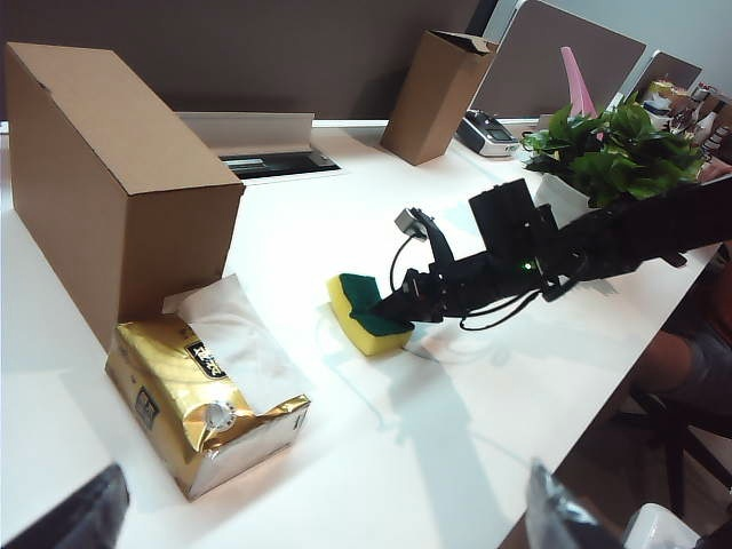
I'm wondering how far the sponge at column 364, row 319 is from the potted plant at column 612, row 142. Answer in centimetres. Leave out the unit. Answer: 56.3
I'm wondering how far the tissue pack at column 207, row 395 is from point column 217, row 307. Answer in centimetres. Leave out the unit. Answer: 9.3
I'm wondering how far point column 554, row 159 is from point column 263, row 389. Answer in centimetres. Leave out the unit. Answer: 72.3
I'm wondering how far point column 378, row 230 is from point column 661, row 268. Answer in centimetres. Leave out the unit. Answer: 72.1
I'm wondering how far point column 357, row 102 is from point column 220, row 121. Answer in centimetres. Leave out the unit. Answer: 35.3
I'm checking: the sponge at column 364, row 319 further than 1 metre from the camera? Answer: No
